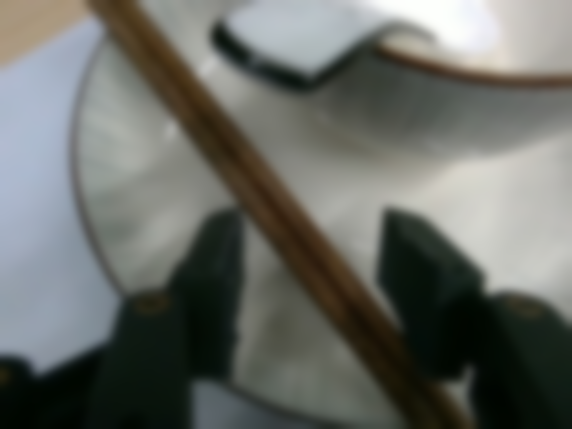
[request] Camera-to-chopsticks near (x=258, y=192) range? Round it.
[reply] 4 inches
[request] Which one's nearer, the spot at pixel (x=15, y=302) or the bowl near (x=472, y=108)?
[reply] The bowl near (x=472, y=108)
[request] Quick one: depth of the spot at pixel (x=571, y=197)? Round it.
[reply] 5 inches
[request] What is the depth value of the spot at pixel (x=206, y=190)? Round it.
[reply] 5 inches
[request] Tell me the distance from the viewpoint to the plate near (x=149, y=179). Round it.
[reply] 5 inches
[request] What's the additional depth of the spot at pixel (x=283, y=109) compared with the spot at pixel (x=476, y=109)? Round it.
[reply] 3 inches
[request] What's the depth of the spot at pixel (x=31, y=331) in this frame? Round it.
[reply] 5 inches
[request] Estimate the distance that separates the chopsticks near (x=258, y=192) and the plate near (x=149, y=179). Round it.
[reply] 2 inches
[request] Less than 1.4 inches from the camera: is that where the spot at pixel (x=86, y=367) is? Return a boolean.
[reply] False
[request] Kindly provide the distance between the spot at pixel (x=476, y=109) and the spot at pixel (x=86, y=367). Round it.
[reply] 3 inches
